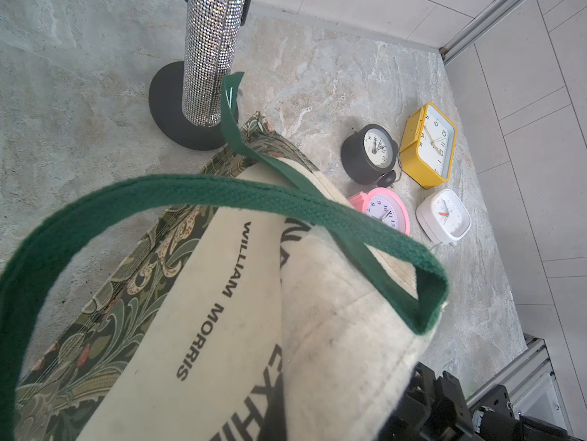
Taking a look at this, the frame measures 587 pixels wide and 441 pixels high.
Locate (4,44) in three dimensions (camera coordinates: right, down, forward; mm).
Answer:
(-301, -172, 277)

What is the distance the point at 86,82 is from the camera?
0.993ft

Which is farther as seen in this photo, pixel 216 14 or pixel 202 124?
pixel 202 124

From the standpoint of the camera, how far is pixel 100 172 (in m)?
0.289

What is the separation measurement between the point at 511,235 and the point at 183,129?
0.748m

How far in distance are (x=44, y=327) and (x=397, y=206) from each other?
1.571ft

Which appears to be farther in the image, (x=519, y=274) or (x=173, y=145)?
(x=519, y=274)

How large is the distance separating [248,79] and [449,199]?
0.438 metres

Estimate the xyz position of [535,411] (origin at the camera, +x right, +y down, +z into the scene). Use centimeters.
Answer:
(52.2, 38.3, 53.2)

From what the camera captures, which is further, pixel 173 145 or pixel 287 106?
pixel 287 106

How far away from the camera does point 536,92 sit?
0.568m

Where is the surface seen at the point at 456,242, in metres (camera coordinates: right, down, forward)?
(0.336, 0.044, 0.527)

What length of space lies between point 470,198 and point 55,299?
75.4 centimetres

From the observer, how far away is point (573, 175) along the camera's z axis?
1.729 feet

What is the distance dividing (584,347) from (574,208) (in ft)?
0.903

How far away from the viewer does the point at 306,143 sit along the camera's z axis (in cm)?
42.4

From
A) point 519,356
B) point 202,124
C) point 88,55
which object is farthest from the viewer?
point 519,356

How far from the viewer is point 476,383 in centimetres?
48.7

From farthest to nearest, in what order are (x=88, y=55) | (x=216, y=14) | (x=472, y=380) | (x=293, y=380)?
(x=472, y=380) > (x=88, y=55) > (x=216, y=14) > (x=293, y=380)

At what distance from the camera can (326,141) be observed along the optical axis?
0.444 m

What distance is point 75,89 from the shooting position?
296 mm

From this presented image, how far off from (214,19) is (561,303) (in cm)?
80.5

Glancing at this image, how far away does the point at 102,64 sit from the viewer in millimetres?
314
